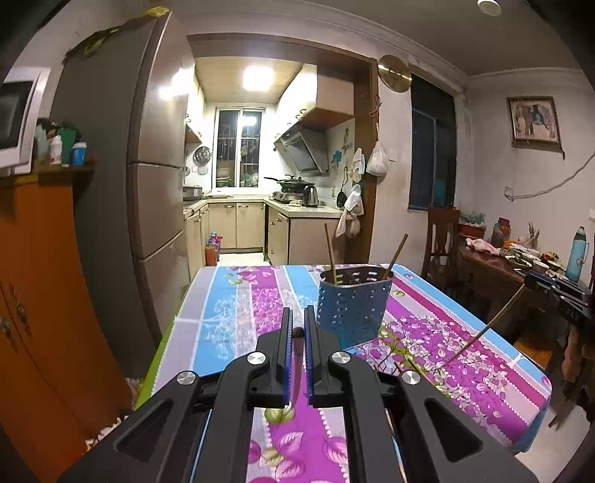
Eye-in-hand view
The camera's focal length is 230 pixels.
How far back is the fridge seen at 148,193 relative to point 363,279, as seen by the camera?

How much farther the fridge seen at 148,193 is than point 363,279 from the camera: 26.4 centimeters.

Camera distance of the chair seen at 442,241?

The chair seen at 442,241 sits 188.4 centimeters from the camera.

I'm trying to figure out how much farther back point 245,259 is than the blue perforated utensil holder seen at 353,302. Any idea?

The offset in depth of point 245,259 relative to the blue perforated utensil holder seen at 353,302 is 266.2 centimeters.

Would you say point 365,336 lies more than 90 centimeters from where the camera is?

nope

How far away does point 177,399 sit from the point where this was shot?

Point 177,399 appears at a camera distance of 4.8 centimeters.

Answer this for the image: point 224,195 closer to the camera than point 428,145?

nope

Check whether the distance from the camera to point 130,211 is below 50 centimeters.

nope

How much distance lies between the chair seen at 442,241 and point 245,259, point to point?

In the real scene, the chair seen at 442,241 and point 245,259 are separated by 240.1 centimeters, point to point.

